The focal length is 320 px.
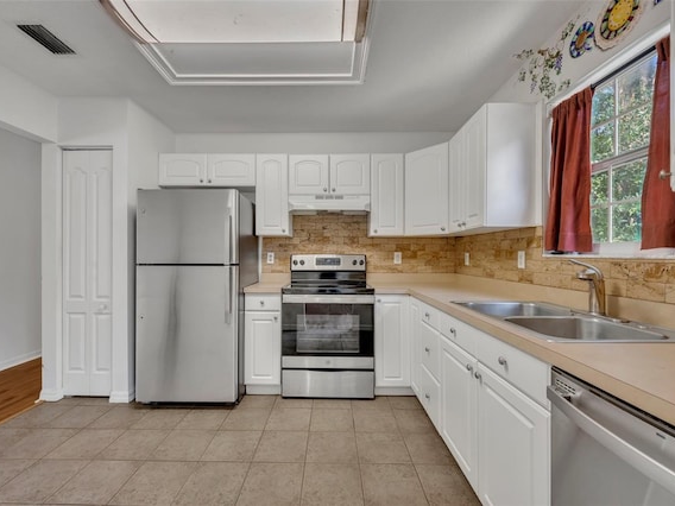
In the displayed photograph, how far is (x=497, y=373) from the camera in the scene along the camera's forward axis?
4.41ft

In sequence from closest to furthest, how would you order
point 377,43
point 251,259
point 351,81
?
point 377,43, point 351,81, point 251,259

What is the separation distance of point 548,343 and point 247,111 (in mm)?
2727

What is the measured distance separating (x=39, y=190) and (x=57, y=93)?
5.99 ft

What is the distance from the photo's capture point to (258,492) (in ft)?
5.39

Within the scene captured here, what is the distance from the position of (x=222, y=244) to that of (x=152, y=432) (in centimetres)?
139

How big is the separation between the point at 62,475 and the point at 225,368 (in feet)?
3.43

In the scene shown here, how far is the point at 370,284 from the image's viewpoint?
3.19 m

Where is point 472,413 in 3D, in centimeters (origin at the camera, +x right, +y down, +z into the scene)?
(65, 78, 157)

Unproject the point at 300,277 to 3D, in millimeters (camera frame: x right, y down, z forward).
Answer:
(-376, 242, 3166)

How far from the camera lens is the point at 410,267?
3.33 m

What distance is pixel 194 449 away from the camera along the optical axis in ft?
6.49

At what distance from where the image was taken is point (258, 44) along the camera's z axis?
1872 mm

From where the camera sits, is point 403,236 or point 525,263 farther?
point 403,236

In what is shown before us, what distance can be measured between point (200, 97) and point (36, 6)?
105 cm

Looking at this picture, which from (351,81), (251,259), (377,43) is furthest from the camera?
(251,259)

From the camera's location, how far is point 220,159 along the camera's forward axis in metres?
3.03

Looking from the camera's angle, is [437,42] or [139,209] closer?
[437,42]

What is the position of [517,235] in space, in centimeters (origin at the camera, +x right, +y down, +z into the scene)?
(125, -12, 227)

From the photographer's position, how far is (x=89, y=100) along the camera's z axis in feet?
8.45

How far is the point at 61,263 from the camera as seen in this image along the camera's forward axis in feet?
8.48

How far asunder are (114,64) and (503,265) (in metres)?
3.08
